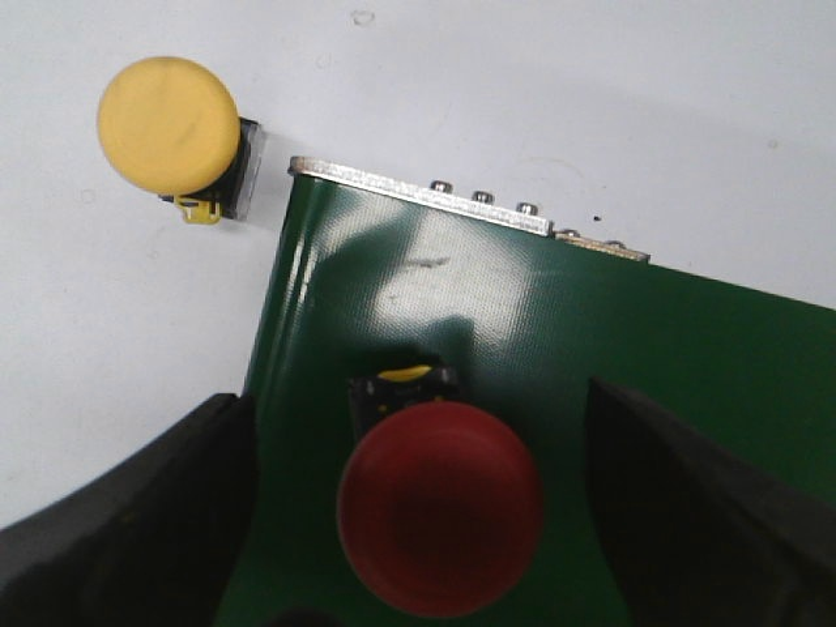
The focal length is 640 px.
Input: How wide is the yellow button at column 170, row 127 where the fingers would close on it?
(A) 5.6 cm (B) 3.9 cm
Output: B
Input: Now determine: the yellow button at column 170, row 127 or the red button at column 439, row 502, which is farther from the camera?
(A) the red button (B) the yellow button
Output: B
